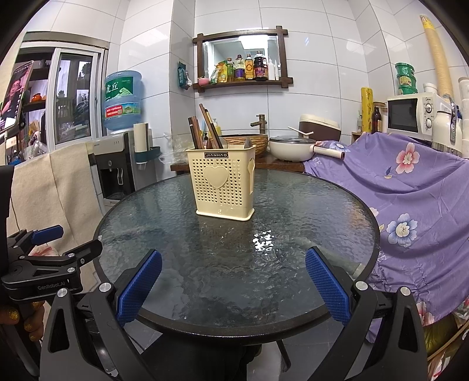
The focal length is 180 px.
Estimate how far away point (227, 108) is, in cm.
128.8
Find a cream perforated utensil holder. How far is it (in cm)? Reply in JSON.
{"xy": [222, 175], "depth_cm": 36.0}
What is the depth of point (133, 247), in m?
0.301
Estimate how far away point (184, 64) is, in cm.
100.4
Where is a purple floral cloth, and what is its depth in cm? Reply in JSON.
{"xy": [380, 160], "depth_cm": 70.6}
